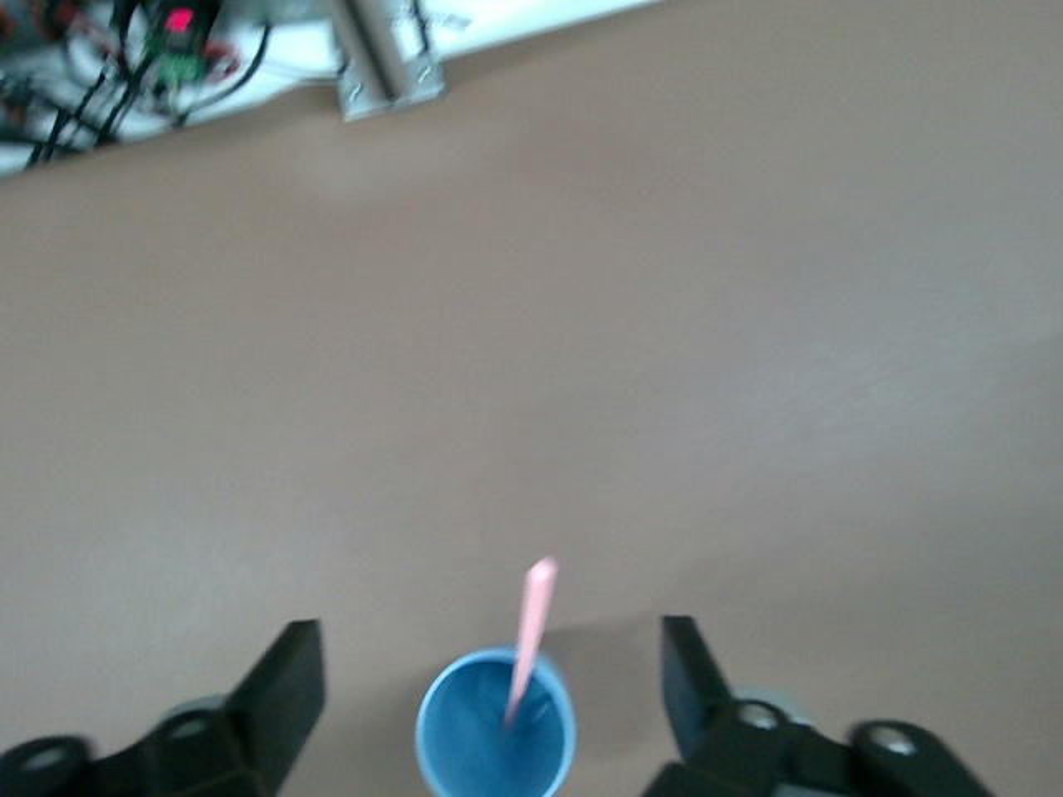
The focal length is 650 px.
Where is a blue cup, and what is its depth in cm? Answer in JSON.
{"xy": [470, 756], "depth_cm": 35.6}
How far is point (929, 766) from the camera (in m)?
0.092
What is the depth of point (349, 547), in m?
0.448
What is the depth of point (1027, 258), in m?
0.454
